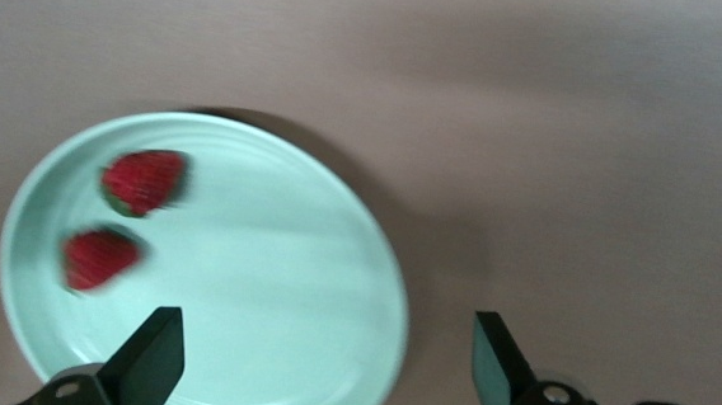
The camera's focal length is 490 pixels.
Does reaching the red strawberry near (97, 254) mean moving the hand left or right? left
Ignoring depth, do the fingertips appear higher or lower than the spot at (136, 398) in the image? higher
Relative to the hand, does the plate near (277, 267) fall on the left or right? left
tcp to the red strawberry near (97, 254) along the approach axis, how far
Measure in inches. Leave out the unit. 2.8
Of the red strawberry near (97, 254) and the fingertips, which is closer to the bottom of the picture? the fingertips
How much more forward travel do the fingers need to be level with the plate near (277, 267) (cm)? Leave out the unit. 8.5
